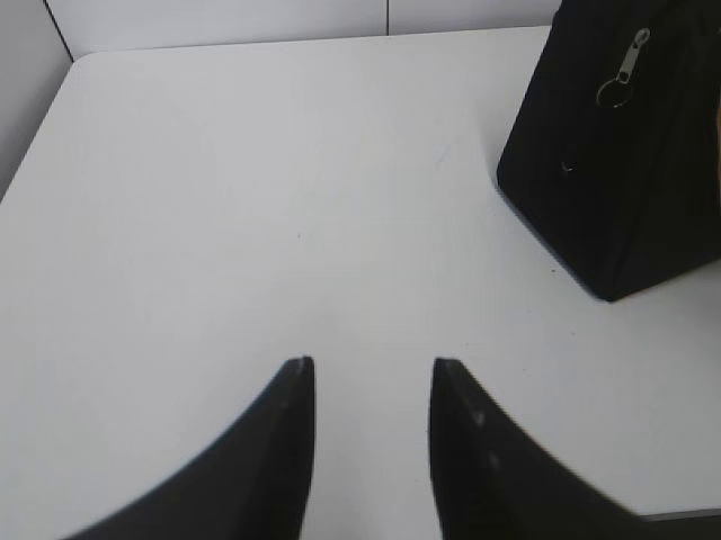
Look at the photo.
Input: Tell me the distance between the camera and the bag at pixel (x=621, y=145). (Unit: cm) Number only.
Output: 36.0
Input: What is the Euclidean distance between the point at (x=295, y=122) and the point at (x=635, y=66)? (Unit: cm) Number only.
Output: 32.8
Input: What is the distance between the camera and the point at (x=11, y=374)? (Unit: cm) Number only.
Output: 39.5
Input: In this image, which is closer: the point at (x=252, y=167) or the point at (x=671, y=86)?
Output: point at (x=671, y=86)
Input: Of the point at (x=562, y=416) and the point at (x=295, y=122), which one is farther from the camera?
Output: point at (x=295, y=122)
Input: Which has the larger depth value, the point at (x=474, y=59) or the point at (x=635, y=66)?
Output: point at (x=474, y=59)
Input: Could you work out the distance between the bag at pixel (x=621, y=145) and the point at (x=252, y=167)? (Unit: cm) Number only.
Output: 32.0
